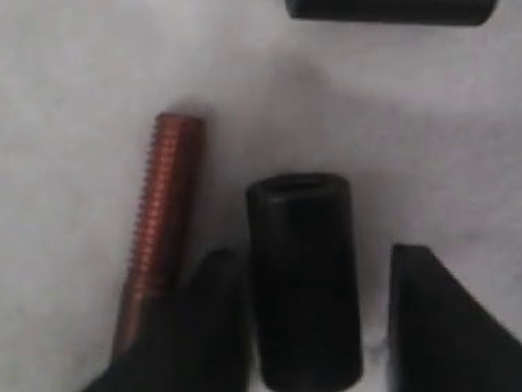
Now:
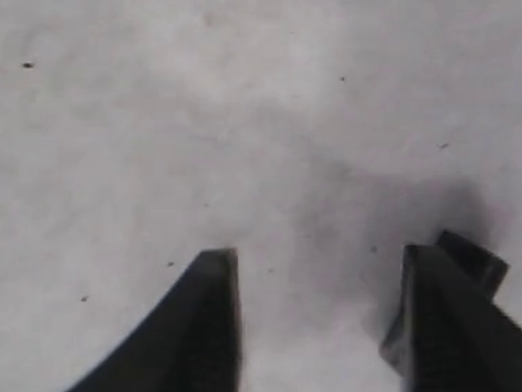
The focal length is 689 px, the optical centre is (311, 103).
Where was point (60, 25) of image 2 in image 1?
out of view
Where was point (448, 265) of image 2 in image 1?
on the gripper
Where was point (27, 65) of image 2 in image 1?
out of view
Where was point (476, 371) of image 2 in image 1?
on the gripper
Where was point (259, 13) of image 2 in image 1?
out of view
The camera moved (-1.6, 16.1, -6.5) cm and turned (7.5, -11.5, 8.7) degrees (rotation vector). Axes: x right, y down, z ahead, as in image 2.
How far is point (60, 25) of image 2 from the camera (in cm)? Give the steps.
Same point in image 1: out of view, so can't triangulate
Estimated depth ≈ 18.0 cm
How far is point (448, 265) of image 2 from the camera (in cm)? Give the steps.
Same point in image 1: it moves with the camera, so can't triangulate
Estimated depth ≈ 10.5 cm
